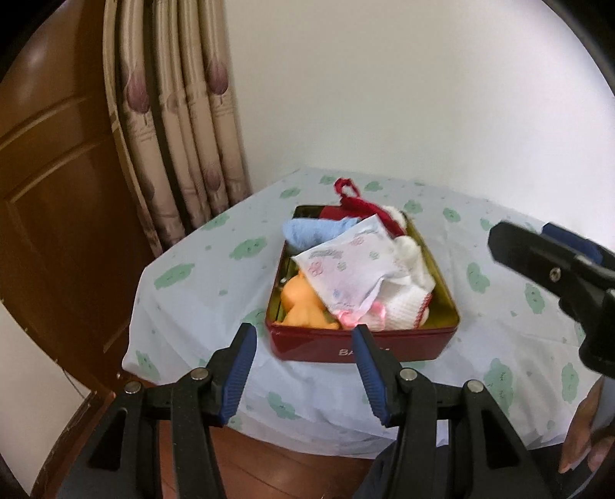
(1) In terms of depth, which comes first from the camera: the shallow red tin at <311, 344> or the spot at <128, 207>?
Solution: the shallow red tin at <311, 344>
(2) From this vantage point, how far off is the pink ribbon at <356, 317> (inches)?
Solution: roughly 7.8 inches
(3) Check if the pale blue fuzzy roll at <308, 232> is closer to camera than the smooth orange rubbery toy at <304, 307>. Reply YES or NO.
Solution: NO
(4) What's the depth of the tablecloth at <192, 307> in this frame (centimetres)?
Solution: roughly 27.5 centimetres
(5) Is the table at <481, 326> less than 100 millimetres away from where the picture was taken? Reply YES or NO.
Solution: NO
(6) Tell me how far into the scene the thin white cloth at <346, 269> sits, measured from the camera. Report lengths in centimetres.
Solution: roughly 20.5 centimetres
